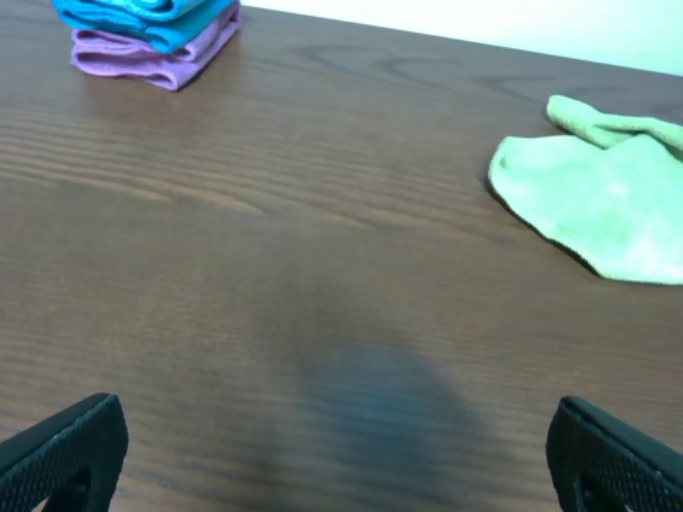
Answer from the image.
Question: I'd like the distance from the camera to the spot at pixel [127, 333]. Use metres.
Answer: 0.241

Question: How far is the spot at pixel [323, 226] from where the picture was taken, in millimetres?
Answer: 316

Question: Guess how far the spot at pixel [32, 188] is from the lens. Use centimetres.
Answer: 30.0

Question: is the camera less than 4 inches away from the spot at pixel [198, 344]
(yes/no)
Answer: no

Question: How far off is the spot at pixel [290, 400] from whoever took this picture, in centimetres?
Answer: 23.0

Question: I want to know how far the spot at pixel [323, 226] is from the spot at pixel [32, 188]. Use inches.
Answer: 7.7

